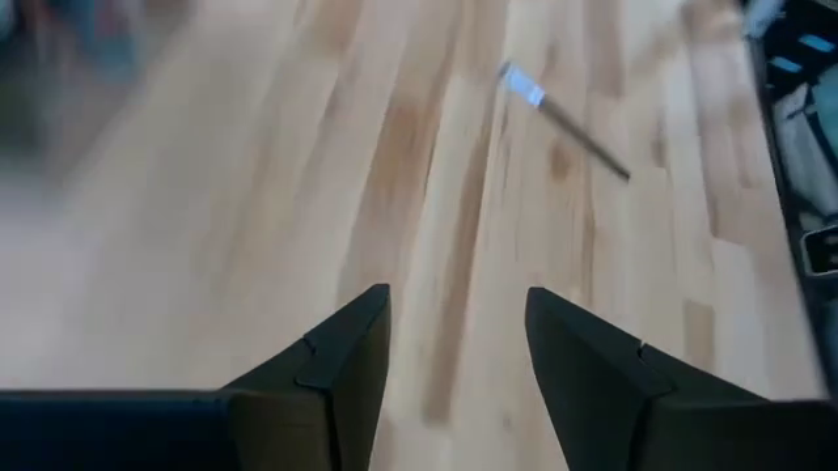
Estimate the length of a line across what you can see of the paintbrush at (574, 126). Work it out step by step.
True span ~ 14.4 cm
Opposite edges: (501, 68), (625, 167)
Span in pixels = sqrt((625 - 501)**2 + (167 - 68)**2) = 159 px
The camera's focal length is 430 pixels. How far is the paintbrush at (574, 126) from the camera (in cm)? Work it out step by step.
Distance from the camera = focal length * true span / span in pixels = 430 * 14.4 / 159 = 38.9 cm
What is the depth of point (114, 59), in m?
0.278
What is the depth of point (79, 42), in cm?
27.7
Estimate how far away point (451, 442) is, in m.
0.252
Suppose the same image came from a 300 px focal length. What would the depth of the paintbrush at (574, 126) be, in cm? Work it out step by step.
Distance from the camera = focal length * true span / span in pixels = 300 * 14.4 / 159 = 27.2 cm
